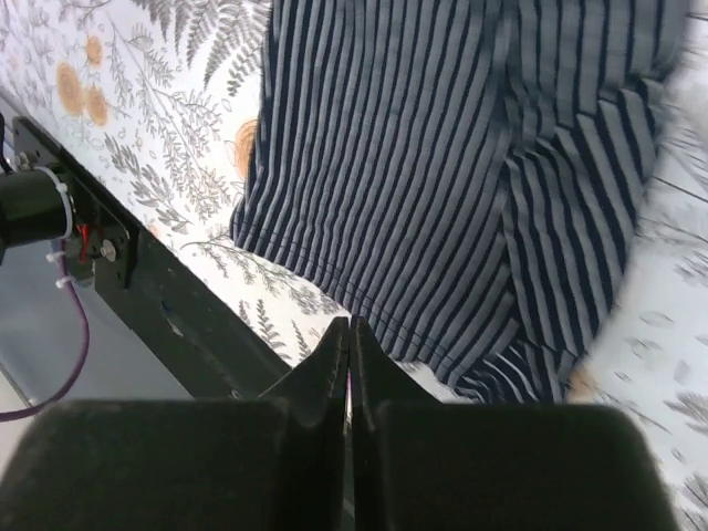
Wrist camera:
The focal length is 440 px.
### Find the depth of the surface at (410, 230).
The camera is 19.9 cm from the surface at (410, 230).

### By how much does the camera's distance to the surface at (367, 242) exceed its distance to the surface at (628, 33)?
Depth difference is 7.9 cm.

### How far does the surface at (344, 274) lie from the point of view of this shot?
The depth is 23.1 cm.

### Give me the range from the camera to the surface at (181, 47).
Roughly 25.7 cm from the viewpoint.

### Less than 24 cm from the camera: is that where the surface at (151, 176) is?
nope

### Depth of the surface at (85, 37) from the viewer?
The camera is 31.1 cm from the surface at (85, 37).

### What's the length of the vector from the surface at (410, 230) to the surface at (628, 33)?
That's roughly 10.5 cm.

